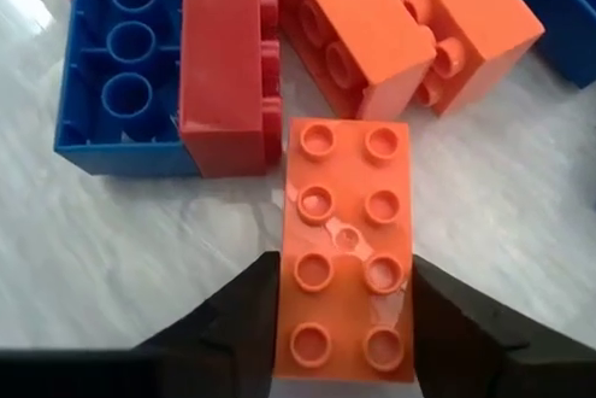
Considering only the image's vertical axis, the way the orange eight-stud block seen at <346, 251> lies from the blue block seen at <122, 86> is down.
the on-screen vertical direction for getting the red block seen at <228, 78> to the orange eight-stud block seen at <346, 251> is down
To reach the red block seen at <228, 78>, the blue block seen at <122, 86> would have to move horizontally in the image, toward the right.
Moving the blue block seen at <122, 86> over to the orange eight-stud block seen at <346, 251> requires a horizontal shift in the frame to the right.
